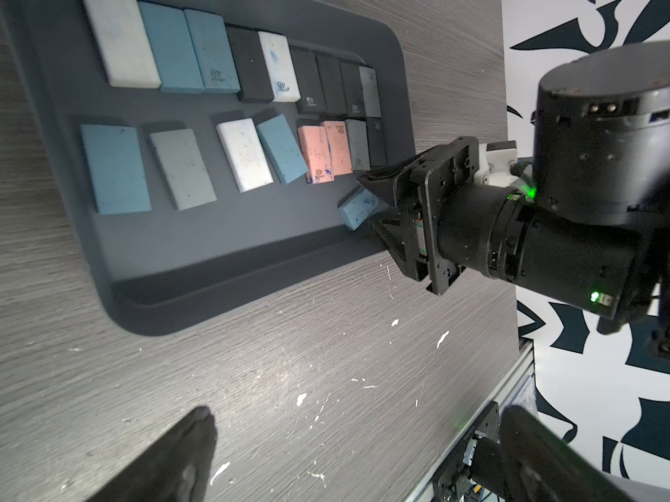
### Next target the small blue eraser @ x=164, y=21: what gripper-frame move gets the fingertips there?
The small blue eraser @ x=164, y=21 is 11.3 centimeters left, 12.6 centimeters up and 15.7 centimeters forward.

